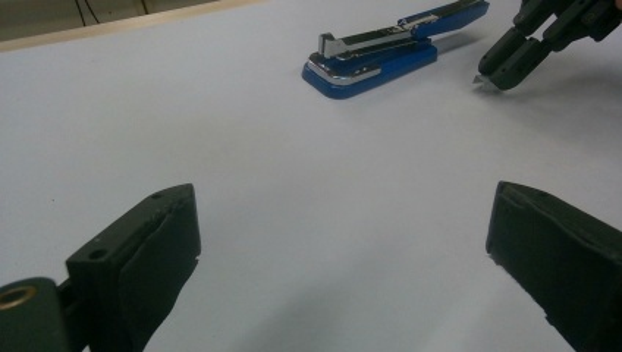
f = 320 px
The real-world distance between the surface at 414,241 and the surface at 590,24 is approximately 20.5cm.
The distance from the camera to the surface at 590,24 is 22.1cm.
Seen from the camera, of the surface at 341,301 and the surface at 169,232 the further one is the surface at 341,301.
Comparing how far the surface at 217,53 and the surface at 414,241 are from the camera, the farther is the surface at 217,53.
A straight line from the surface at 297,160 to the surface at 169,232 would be 13.9cm long.
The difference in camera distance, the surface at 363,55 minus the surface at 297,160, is 5.5cm.
